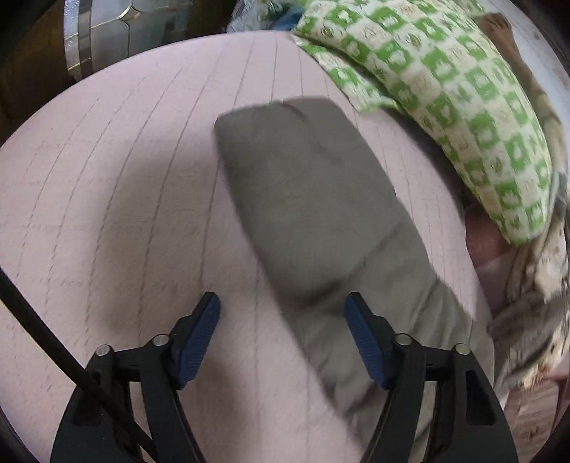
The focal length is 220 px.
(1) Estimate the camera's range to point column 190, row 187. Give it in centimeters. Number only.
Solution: 13.1
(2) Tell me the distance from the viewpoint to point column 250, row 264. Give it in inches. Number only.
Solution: 5.2
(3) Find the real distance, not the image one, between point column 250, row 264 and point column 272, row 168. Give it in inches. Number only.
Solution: 2.6
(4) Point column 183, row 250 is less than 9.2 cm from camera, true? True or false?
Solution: False
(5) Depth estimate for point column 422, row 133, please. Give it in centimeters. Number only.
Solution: 28.0
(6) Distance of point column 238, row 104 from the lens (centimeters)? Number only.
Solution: 17.0
